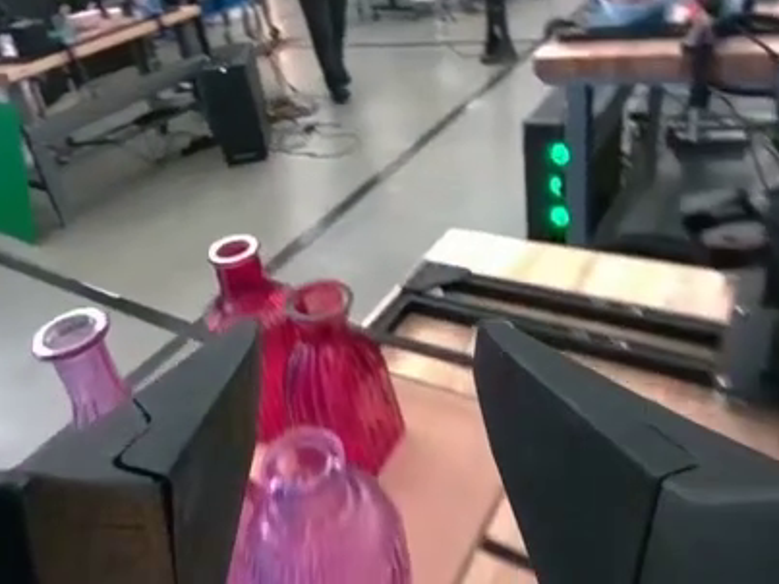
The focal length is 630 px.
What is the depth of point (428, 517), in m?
0.33
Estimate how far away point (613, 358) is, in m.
0.60
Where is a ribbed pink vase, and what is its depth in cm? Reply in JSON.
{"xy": [70, 341], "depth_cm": 27.7}
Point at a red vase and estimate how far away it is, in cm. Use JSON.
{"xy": [341, 389], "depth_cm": 33.7}
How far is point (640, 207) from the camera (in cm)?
211.6
